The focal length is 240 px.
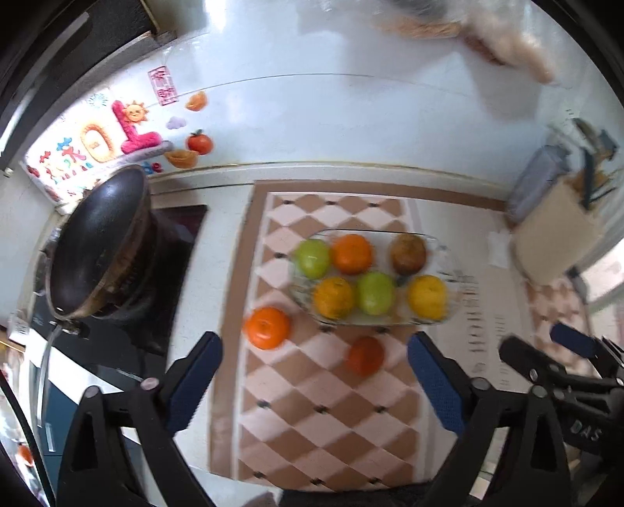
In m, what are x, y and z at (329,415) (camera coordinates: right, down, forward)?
(0.023, 0.213, 0.289)

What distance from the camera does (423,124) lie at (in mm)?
345

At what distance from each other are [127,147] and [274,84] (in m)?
0.371

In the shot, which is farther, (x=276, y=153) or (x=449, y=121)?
(x=276, y=153)

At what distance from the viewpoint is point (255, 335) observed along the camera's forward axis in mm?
302

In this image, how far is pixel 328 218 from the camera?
44.0 cm

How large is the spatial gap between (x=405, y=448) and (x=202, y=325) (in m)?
0.373

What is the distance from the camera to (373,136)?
1.272 ft

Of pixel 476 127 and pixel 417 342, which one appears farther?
pixel 476 127

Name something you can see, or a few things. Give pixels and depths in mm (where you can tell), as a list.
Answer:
- clear glass plate (445, 250)
- darker orange-red fruit (365, 355): 280 mm
- beige knife block (558, 230)
- black wok (97, 242)

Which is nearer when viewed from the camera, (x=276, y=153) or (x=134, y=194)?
(x=134, y=194)

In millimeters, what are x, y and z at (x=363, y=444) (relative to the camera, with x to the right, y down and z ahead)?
(70, 255, 265)

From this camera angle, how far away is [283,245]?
0.417 metres

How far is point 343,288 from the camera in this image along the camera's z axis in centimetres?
31.0

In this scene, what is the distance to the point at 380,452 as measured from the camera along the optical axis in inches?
10.09

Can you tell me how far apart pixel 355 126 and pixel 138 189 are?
1.325 feet

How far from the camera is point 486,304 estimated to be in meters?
0.350

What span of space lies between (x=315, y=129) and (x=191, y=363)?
418 millimetres
